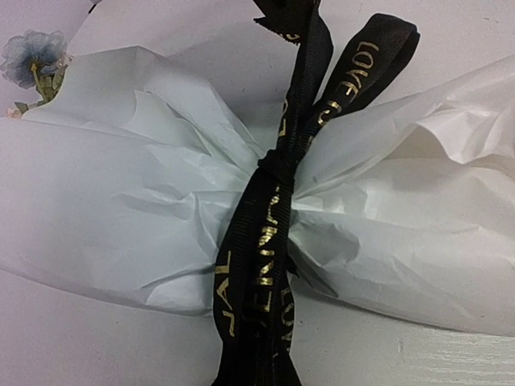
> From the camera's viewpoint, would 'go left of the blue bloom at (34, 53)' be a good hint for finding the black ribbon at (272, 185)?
No.
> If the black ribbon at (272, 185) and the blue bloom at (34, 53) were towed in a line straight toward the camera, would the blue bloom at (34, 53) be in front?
No.
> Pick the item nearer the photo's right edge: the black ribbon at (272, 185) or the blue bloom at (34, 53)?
The black ribbon.
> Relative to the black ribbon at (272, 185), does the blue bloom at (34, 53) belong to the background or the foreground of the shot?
The background.
